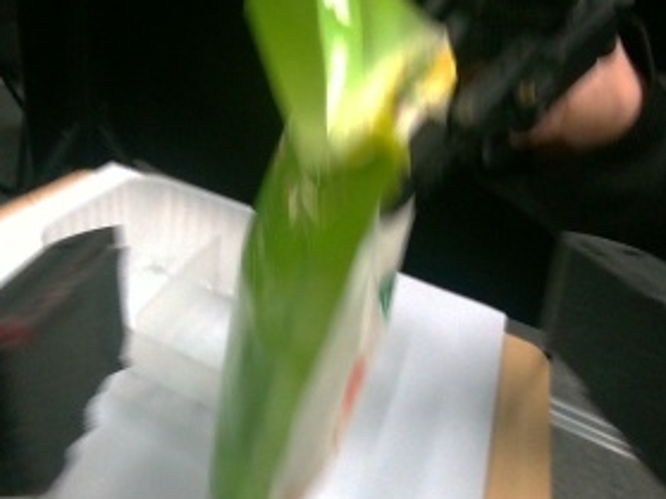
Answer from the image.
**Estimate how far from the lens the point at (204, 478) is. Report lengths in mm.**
From the viewpoint of this photo, the point at (204, 478) is 329mm away.

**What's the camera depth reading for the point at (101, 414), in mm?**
Seen from the camera, the point at (101, 414) lies at a depth of 347mm.

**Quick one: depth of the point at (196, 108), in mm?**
In this image, the depth of the point at (196, 108) is roughly 1206mm.

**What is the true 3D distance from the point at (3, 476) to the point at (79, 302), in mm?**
A straight line from the point at (3, 476) to the point at (79, 302) would be 24mm long.

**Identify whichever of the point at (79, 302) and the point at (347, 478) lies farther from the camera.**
For the point at (79, 302) versus the point at (347, 478), the deeper object is the point at (347, 478).

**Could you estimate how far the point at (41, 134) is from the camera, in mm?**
The estimated depth of the point at (41, 134) from the camera is 1454mm.

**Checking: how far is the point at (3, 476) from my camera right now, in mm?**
The point at (3, 476) is at a depth of 64mm.

